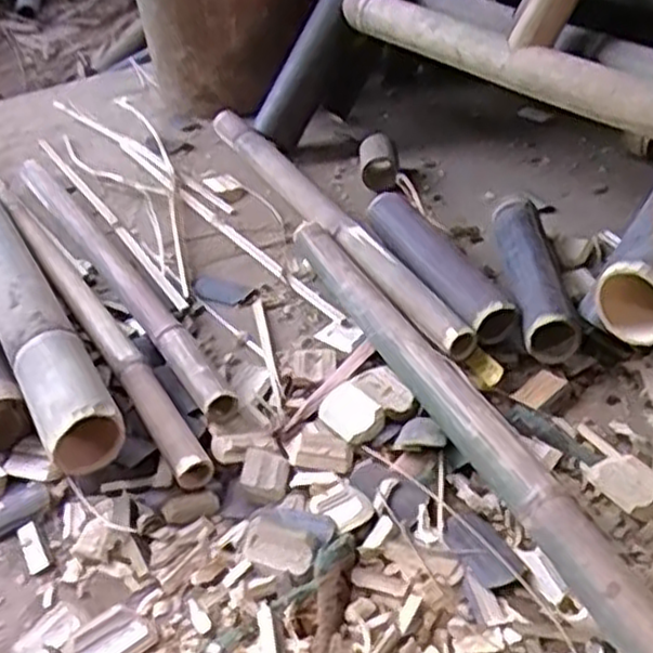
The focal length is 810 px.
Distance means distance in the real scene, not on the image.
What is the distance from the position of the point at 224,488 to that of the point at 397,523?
0.155 metres

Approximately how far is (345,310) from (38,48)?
5.582 feet

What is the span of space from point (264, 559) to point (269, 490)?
68 millimetres

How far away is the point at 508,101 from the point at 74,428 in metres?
0.895

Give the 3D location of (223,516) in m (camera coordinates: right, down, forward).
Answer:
(-0.087, 0.161, 0.692)

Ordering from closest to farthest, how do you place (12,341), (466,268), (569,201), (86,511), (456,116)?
(86,511)
(12,341)
(466,268)
(569,201)
(456,116)

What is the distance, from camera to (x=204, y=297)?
3.081 feet

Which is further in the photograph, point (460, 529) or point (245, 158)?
point (245, 158)

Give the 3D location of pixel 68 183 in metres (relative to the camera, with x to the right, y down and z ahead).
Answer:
(-0.382, -0.212, 1.188)

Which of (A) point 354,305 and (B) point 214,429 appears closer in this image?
(B) point 214,429

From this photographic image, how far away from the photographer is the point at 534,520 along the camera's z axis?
24.70 inches

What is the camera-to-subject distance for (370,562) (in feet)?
2.122

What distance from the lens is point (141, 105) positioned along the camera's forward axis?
4.575 feet

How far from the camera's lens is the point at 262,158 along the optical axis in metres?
1.114

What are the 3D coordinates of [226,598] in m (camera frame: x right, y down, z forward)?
(-0.078, 0.211, 0.637)

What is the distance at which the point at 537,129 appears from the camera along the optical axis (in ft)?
3.970

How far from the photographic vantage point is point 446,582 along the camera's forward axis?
632mm

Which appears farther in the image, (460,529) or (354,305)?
(354,305)

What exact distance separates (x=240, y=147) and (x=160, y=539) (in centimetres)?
63.6

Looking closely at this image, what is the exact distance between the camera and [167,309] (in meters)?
0.896

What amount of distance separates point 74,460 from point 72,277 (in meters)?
0.302

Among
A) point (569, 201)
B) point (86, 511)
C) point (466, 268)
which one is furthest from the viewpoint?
point (569, 201)

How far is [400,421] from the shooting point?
2.486ft
